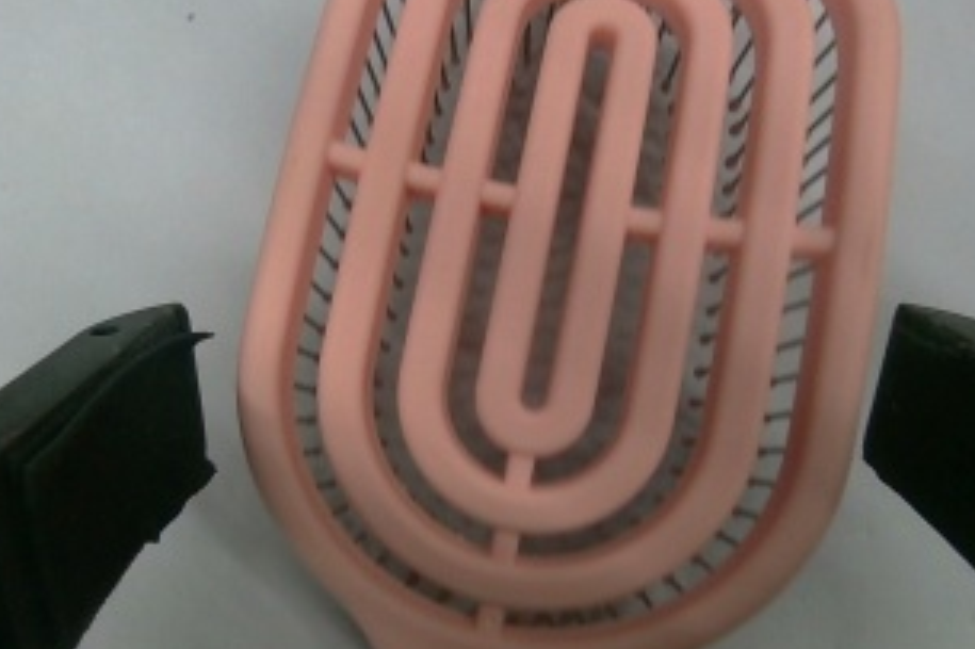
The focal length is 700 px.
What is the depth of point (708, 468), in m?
0.083
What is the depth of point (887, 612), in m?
0.116
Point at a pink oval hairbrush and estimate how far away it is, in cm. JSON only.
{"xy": [577, 513], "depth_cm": 8.5}
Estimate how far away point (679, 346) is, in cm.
8.5
